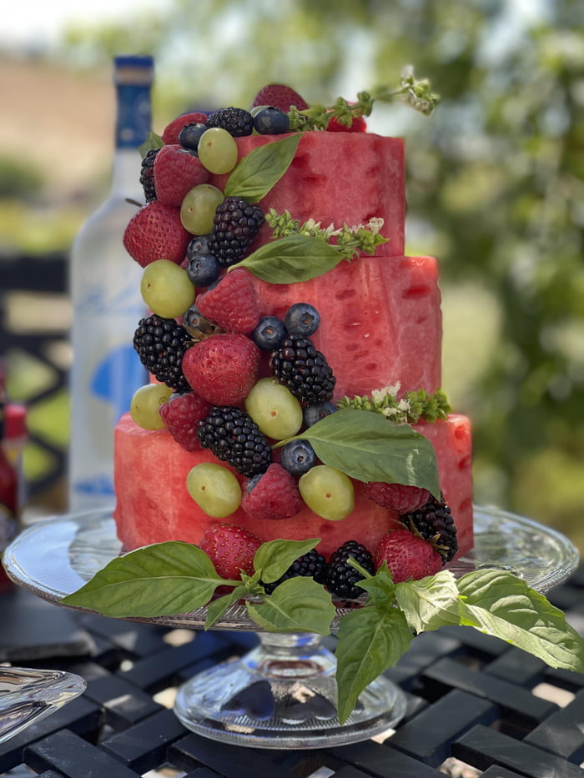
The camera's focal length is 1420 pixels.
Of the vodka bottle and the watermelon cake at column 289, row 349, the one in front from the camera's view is the watermelon cake.
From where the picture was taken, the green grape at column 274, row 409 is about 59.5 centimeters away.
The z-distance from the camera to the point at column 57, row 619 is 74.1 centimeters.
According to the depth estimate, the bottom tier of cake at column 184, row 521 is 63.9 centimeters from the camera.
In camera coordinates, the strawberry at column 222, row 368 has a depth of 59.0 centimeters.
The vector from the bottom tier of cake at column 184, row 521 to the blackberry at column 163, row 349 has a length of 8.0 centimeters.
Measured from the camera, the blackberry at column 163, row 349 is 61.7 centimeters away.
